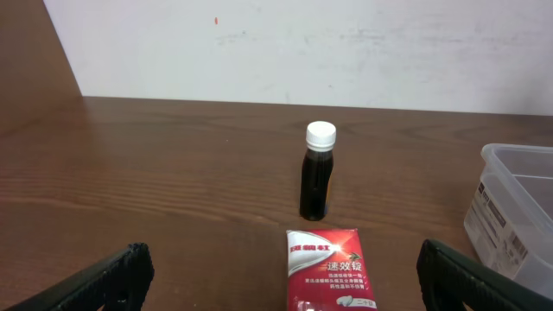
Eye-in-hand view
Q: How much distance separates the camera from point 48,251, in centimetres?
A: 29.7 centimetres.
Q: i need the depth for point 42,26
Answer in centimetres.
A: 56.6 centimetres.
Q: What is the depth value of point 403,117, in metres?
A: 0.560 metres.
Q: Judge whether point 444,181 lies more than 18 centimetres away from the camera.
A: Yes.
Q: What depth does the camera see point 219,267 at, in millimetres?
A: 280 millimetres.
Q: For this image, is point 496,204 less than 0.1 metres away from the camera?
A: No.
